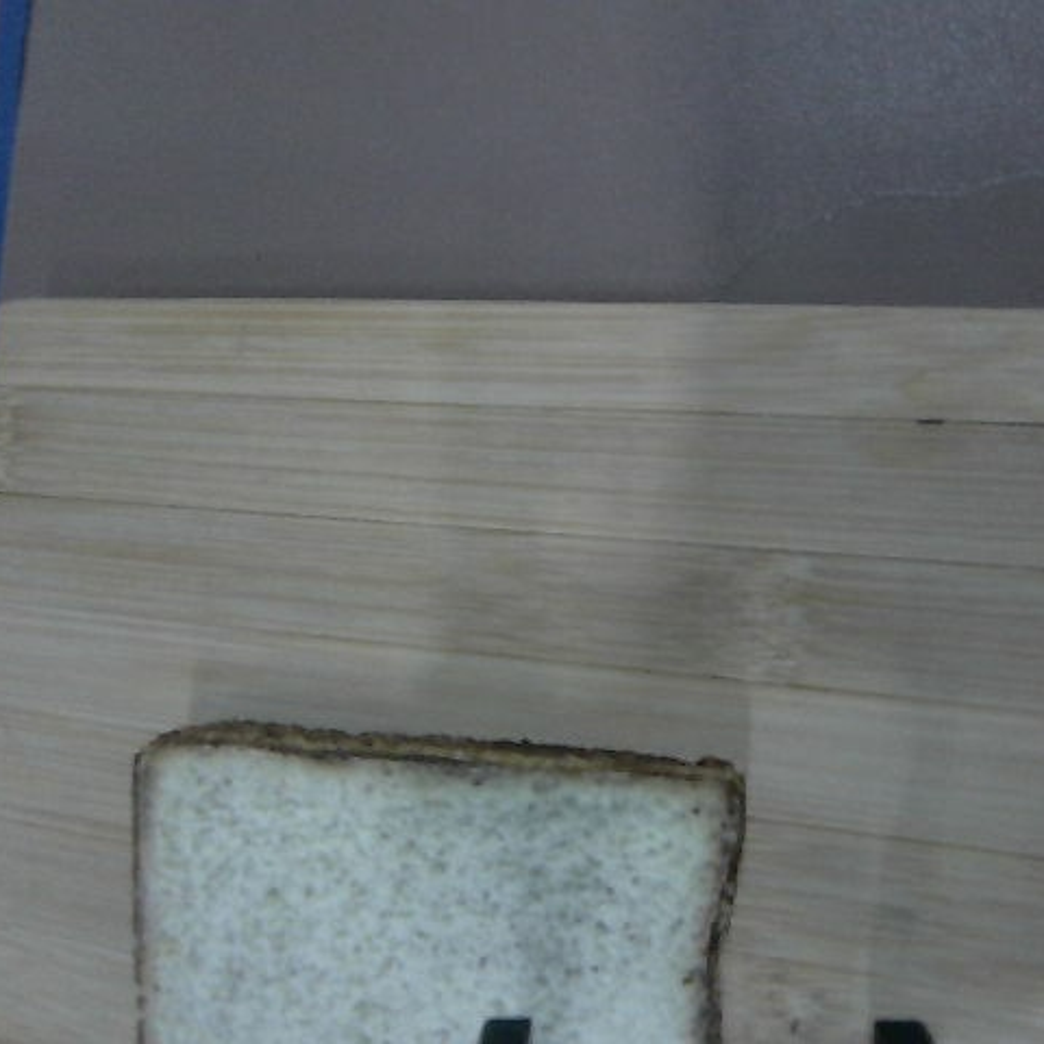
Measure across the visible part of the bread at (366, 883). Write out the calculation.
True span: about 10.4 cm
Edges: (138, 883), (734, 883)
Span in pixels = 734 - 138 = 596 px
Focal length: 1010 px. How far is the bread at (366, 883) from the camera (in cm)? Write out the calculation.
Depth = focal length * true span / span in pixels = 1010 * 10.4 / 596 = 17.6 cm
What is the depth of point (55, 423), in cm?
20.7
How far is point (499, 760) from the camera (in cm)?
16.7
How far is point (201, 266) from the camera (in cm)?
21.8
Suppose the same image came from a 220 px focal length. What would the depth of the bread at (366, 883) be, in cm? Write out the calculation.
Depth = focal length * true span / span in pixels = 220 * 10.4 / 596 = 3.8 cm
